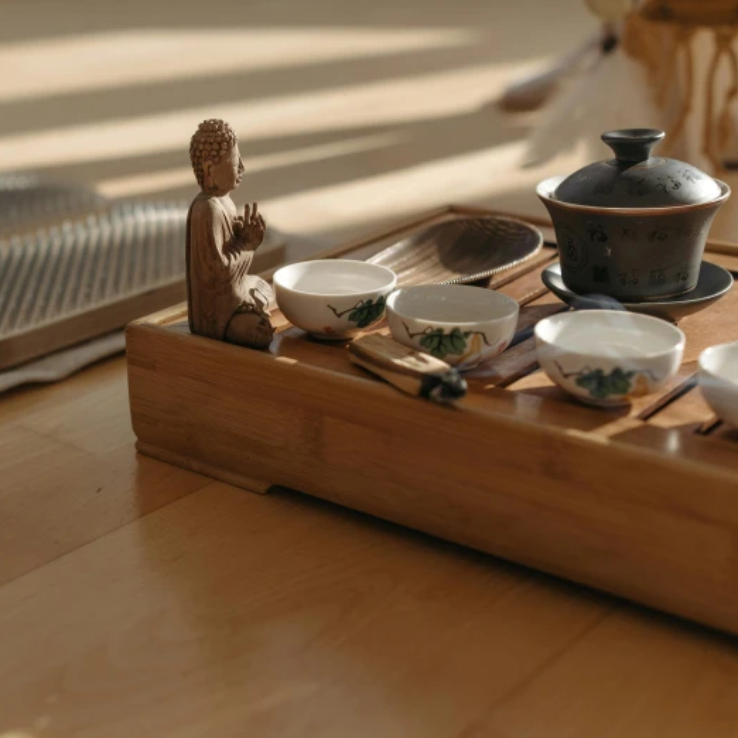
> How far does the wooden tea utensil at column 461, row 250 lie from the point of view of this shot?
I'd estimate 44.0 in.
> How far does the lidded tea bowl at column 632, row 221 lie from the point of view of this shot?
I'd estimate 38.3 in.
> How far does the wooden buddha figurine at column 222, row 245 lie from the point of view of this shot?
I'd estimate 37.9 in.
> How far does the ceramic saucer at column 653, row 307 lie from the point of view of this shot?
I'd estimate 38.5 in.
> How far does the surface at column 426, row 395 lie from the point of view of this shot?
I'd estimate 35.4 in.
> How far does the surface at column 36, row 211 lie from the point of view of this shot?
I'd estimate 57.5 in.
